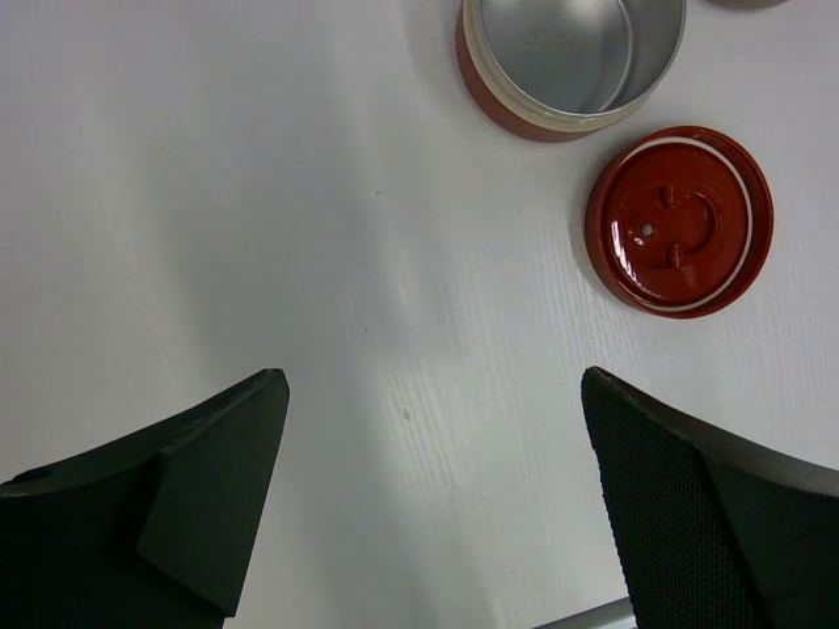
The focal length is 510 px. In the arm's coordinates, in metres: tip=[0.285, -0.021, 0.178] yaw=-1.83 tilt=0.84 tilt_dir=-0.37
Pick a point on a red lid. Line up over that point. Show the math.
Red lid: pixel (679, 215)
Where the gripper would land: (399, 337)
Error right in the picture ≈ 0.177 m
Error up in the picture ≈ 0.075 m
Picture right, in the arm's axes = (cos(yaw), sin(yaw)) = (cos(-1.83), sin(-1.83)) = (-0.256, -0.967)
Picture up, in the arm's axes = (-sin(yaw), cos(yaw)) = (0.967, -0.256)
Move = error right * picture right + error up * picture up = 0.177 * (-0.256, -0.967) + 0.075 * (0.967, -0.256) = (0.027, -0.190) m
Target = tip + move = (0.285, -0.021) + (0.027, -0.190) = (0.312, -0.211) m
Length of the move = sqrt(0.027^2 + (-0.190)^2) = 0.192 m
Already lined up (within 0.02 m)? 0.192 >= 0.02, so no
